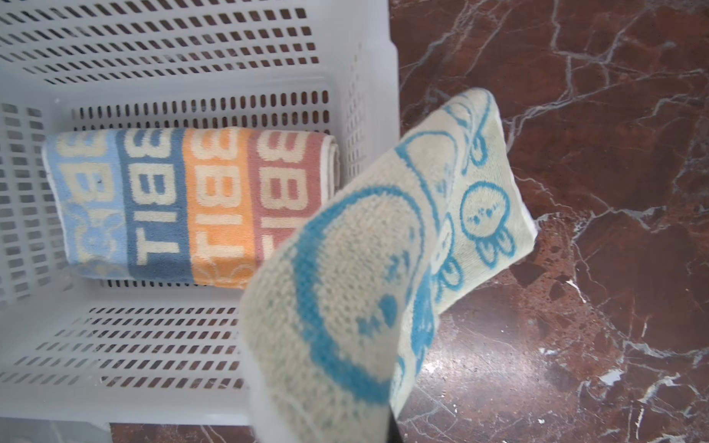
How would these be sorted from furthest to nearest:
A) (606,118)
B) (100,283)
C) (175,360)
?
(100,283)
(606,118)
(175,360)

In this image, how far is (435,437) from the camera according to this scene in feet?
0.901

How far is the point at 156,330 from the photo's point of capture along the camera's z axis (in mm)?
226

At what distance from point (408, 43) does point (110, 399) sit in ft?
1.112

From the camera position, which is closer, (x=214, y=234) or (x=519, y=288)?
(x=214, y=234)

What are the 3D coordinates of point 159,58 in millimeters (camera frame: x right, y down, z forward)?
(-156, -122, 206)

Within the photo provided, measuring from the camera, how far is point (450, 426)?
0.891ft

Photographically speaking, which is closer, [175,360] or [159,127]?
[175,360]

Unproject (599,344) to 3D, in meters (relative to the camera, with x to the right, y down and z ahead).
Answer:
(0.237, 0.111, 0.249)

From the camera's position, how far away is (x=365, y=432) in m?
0.054

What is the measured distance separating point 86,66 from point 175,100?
0.062 metres

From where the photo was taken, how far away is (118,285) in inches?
10.50

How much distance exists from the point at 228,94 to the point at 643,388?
47.6 centimetres

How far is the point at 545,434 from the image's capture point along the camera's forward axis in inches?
10.44

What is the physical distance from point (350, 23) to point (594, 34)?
21.8 cm

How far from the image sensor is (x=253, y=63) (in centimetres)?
21.4

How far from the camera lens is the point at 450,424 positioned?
27.1cm
